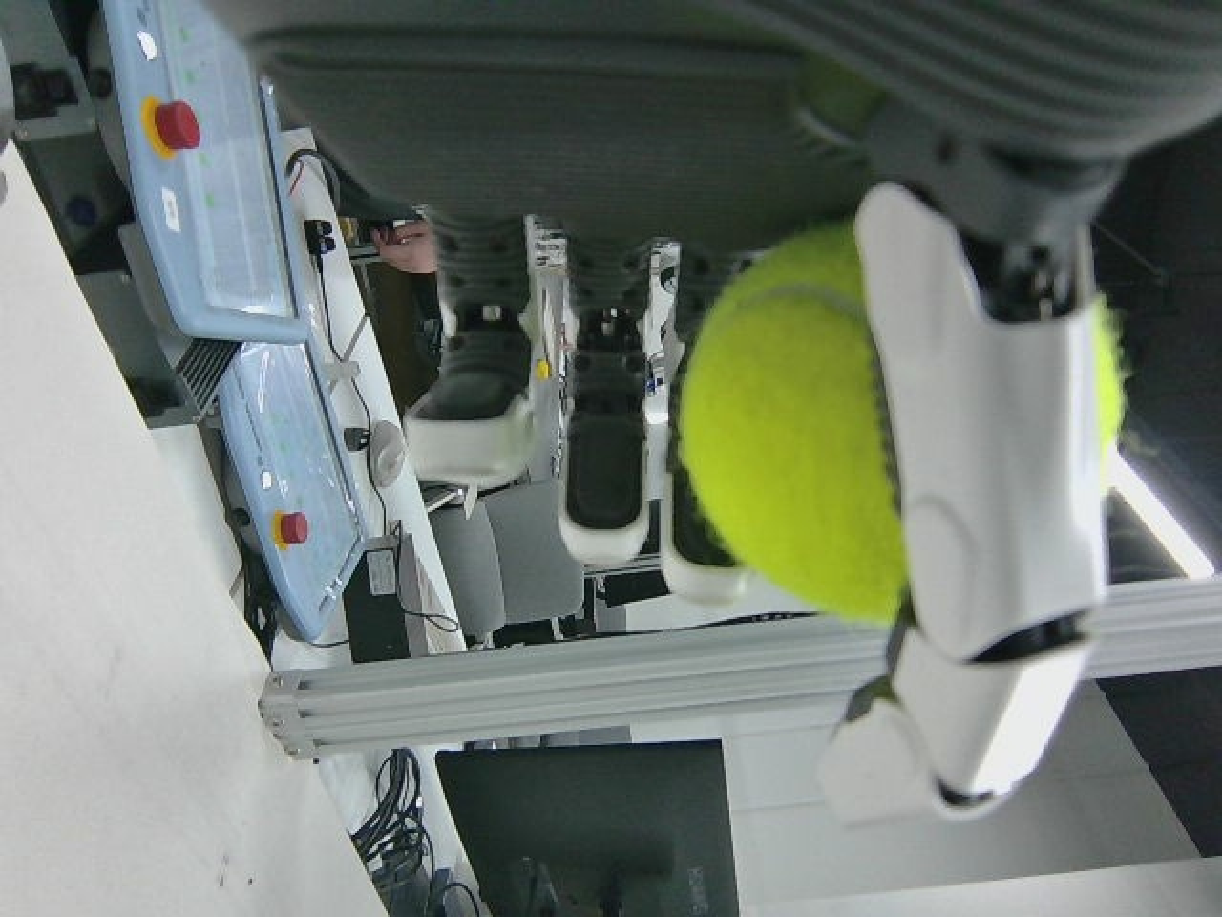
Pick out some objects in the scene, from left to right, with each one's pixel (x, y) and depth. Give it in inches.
- black cable bundle: [260, 600]; 30.8 in
- black cable bundle: [394, 843]; 35.5 in
- black computer monitor: [600, 830]; 40.7 in

